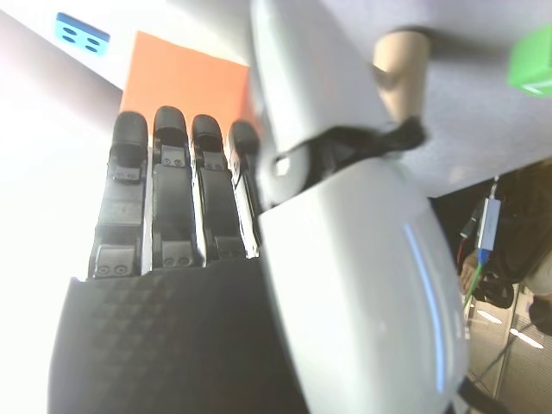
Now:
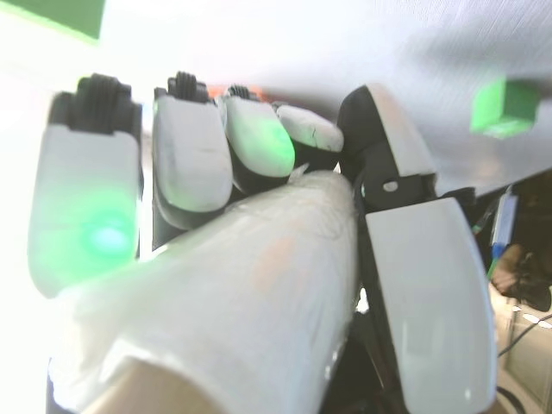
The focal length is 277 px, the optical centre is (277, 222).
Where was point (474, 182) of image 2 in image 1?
[467, 172]
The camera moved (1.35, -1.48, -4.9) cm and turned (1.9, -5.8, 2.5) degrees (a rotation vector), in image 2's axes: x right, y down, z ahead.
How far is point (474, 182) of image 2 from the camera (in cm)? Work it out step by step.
Match in image 1: (467, 172)
Lens distortion: too large to triangulate
Depth ≈ 46.8 cm
